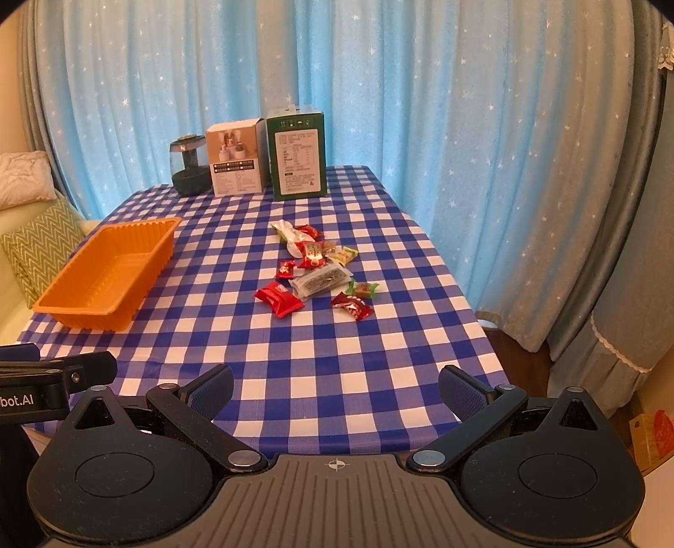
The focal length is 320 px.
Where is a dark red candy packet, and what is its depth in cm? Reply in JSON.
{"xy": [274, 294], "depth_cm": 42.1}
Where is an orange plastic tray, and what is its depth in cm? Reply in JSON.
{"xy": [106, 280], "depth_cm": 49.5}
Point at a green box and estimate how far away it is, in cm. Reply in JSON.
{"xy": [295, 132], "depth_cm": 61.8}
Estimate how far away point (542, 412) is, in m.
0.07
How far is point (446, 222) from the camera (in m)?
1.03
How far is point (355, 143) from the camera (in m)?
0.90
